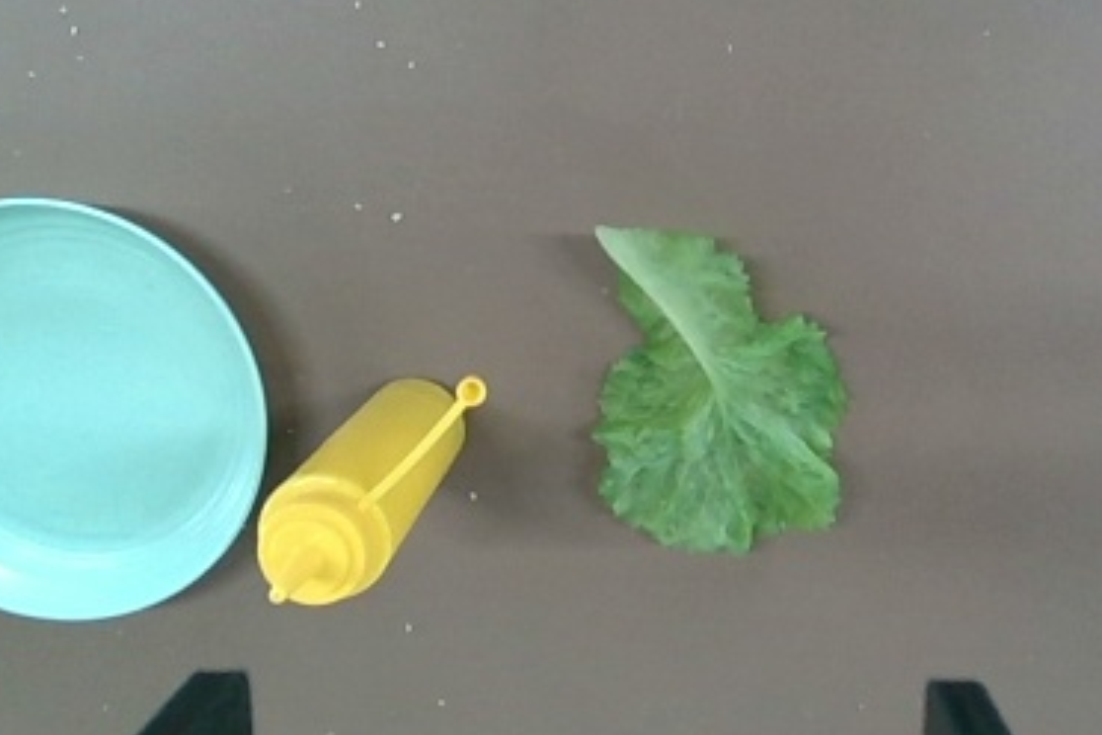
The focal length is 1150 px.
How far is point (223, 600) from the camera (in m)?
0.557
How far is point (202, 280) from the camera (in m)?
0.504
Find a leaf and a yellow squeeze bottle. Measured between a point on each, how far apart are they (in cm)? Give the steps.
Leaf: pixel (721, 416), depth ~ 52.2 cm
Yellow squeeze bottle: pixel (333, 523), depth ~ 38.9 cm
Offset across the image ~ 13.9 cm
Depth offset = 52.2 - 38.9 = 13.3 cm
Straight-line distance = sqrt(offset across the image**2 + depth offset**2) = sqrt(13.9**2 + 13.3**2) = 19.2 cm
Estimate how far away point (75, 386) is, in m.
0.534
